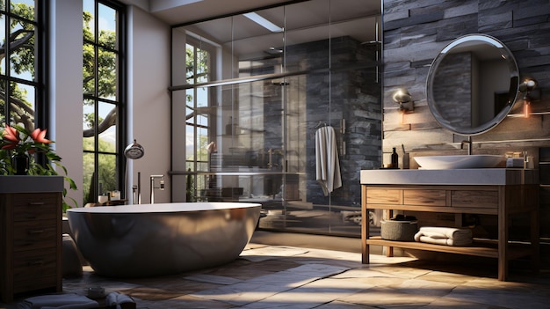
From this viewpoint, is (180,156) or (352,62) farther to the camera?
(180,156)

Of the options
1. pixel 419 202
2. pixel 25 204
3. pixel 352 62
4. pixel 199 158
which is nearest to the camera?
pixel 25 204

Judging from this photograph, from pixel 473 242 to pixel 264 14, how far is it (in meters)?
3.21

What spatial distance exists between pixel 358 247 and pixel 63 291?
8.98ft

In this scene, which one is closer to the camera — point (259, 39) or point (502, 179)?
point (502, 179)

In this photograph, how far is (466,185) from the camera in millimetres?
3885

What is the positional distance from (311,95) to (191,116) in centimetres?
164

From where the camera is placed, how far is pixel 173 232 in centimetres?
379

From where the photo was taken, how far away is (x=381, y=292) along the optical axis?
3.39 meters

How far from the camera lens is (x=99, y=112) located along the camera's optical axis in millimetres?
5750

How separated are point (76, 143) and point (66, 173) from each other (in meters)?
0.54

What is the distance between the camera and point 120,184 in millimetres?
6070

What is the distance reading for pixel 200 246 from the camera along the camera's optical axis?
401cm

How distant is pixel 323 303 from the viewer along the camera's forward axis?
3.12m

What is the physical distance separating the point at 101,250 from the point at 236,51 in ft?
9.80

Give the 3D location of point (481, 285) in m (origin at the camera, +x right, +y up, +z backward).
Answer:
(1.40, -0.89, -3.62)

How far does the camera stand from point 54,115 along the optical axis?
5.05 m

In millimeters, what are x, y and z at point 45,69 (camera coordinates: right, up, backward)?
(-2194, 814, -5078)

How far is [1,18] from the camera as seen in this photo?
4.70 metres

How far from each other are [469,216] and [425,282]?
0.95 meters

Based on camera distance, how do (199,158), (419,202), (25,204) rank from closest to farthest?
(25,204)
(419,202)
(199,158)

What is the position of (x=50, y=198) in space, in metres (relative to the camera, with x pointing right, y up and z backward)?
(-1.41, -0.28, -3.34)

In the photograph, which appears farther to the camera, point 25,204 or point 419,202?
point 419,202
